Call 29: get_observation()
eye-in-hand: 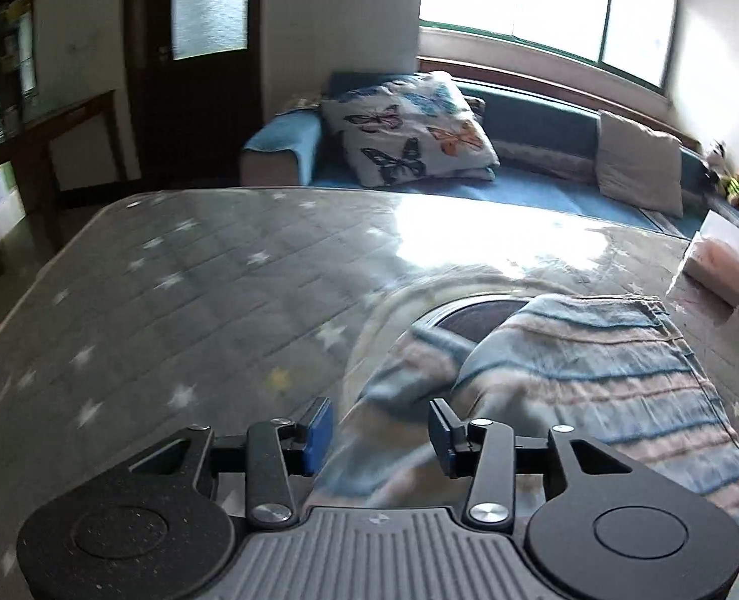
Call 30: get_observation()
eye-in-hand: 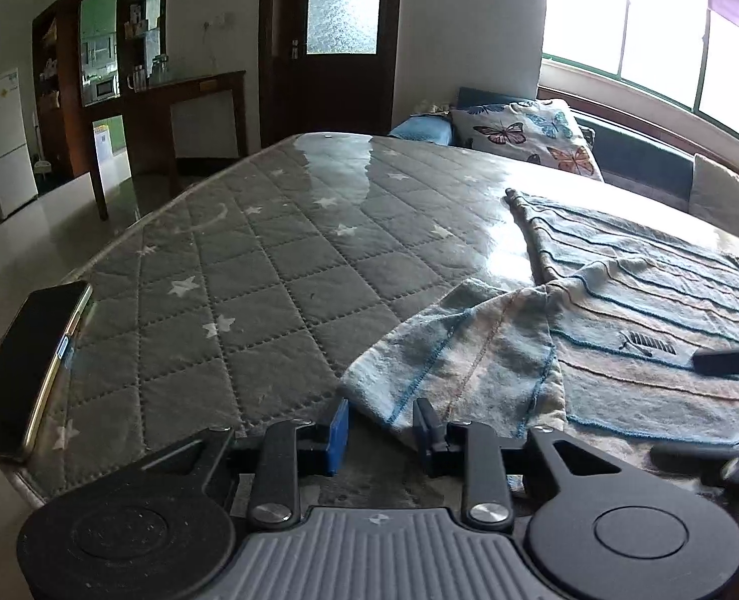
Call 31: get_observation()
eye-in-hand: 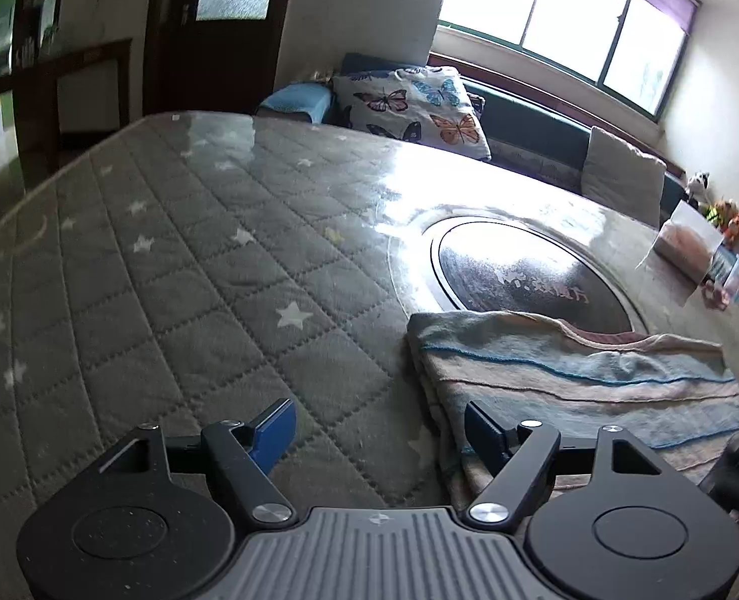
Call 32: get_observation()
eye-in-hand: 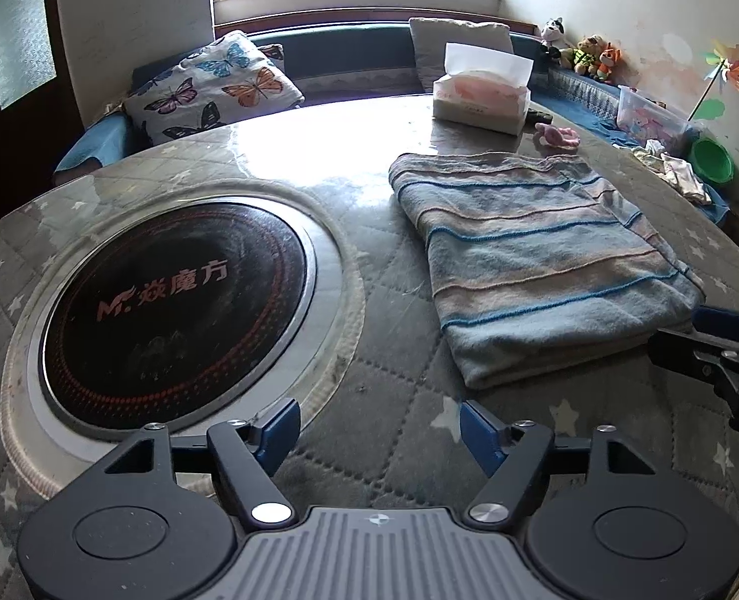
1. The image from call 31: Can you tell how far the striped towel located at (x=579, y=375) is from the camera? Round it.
The camera depth at the striped towel located at (x=579, y=375) is 9 inches.
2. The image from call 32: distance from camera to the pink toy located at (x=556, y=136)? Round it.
Measured from the camera, the pink toy located at (x=556, y=136) is 16 inches away.
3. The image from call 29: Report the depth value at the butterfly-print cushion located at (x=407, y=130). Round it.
Judging by eye, the butterfly-print cushion located at (x=407, y=130) is 53 inches from the camera.
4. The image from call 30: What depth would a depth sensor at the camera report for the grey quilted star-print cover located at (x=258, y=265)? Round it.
In camera coordinates, the grey quilted star-print cover located at (x=258, y=265) has a depth of 11 inches.
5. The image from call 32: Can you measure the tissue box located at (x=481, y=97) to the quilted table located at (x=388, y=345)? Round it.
Between the tissue box located at (x=481, y=97) and the quilted table located at (x=388, y=345), the distance is 15 inches.
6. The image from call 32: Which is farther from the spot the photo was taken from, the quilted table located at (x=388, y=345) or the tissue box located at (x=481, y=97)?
Ranking the quilted table located at (x=388, y=345) and the tissue box located at (x=481, y=97) by depth, the farther comes out as the tissue box.
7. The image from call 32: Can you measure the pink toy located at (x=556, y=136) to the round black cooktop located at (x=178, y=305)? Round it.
The distance from the pink toy located at (x=556, y=136) to the round black cooktop located at (x=178, y=305) is 18 inches.
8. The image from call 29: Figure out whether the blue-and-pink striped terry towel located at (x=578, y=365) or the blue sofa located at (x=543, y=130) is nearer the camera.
Of the blue sofa located at (x=543, y=130) and the blue-and-pink striped terry towel located at (x=578, y=365), the shallower in depth is the blue-and-pink striped terry towel.
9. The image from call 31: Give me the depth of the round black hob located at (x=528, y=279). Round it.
From where the picture was taken, the round black hob located at (x=528, y=279) is about 13 inches away.
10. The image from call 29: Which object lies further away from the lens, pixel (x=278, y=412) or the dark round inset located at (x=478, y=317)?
Out of pixel (x=278, y=412) and the dark round inset located at (x=478, y=317), the one further from the camera is the dark round inset located at (x=478, y=317).
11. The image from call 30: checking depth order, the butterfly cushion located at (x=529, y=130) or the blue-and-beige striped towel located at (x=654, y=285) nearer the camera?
The butterfly cushion located at (x=529, y=130) and the blue-and-beige striped towel located at (x=654, y=285) differ in depth, and the closer of them is the blue-and-beige striped towel.
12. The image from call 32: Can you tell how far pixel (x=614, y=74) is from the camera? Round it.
Pixel (x=614, y=74) has a depth from the camera of 59 inches.
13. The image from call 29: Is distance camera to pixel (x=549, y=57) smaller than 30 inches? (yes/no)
No.
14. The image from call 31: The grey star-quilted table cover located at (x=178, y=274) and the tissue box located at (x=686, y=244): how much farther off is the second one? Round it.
The additional distance from the camera to the tissue box located at (x=686, y=244), beyond the grey star-quilted table cover located at (x=178, y=274), is 9 inches.
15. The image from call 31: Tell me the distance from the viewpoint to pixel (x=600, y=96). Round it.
The photo places pixel (x=600, y=96) at a depth of 81 inches.
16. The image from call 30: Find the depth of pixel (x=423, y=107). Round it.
The camera depth at pixel (x=423, y=107) is 68 inches.
